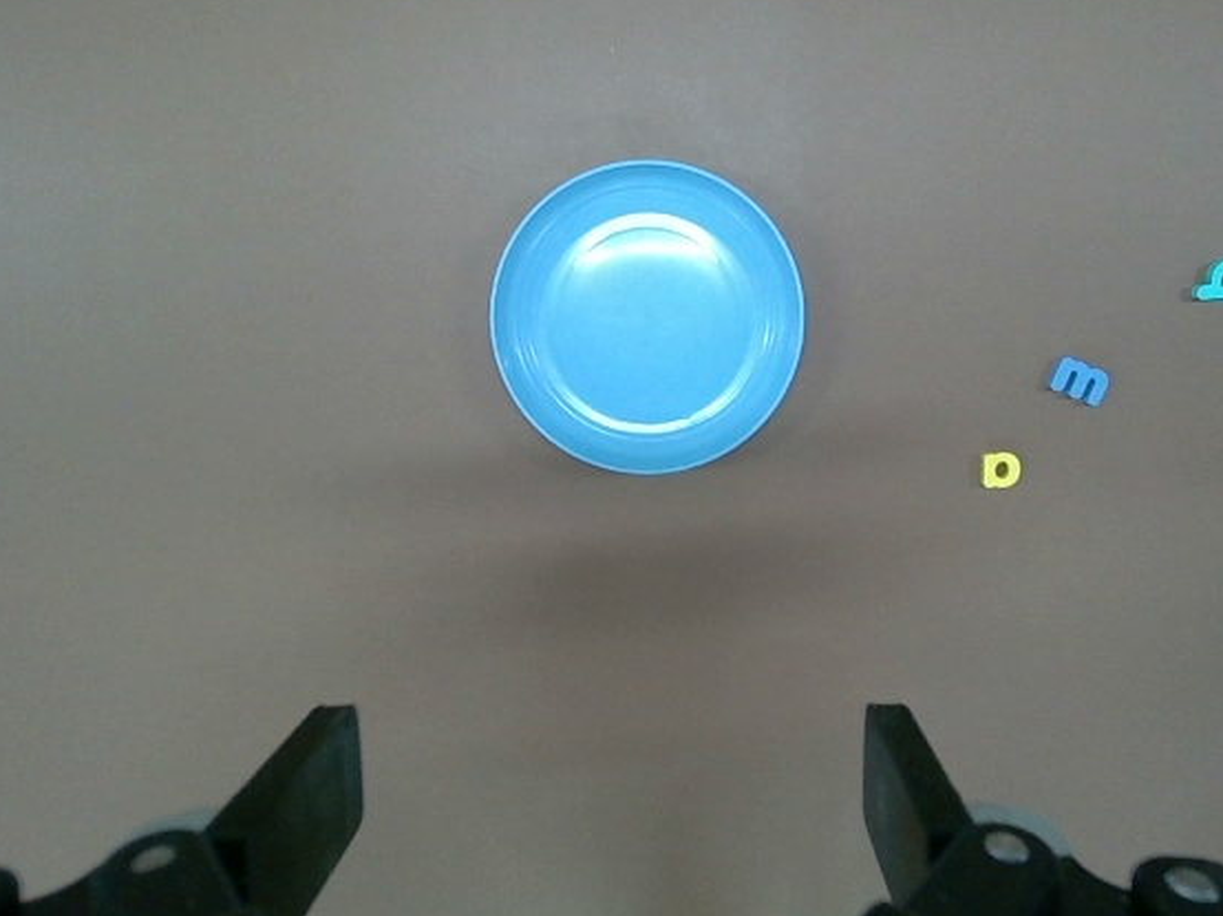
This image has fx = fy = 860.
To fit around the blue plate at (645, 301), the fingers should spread 0.196m.
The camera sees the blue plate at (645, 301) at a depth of 0.553m.
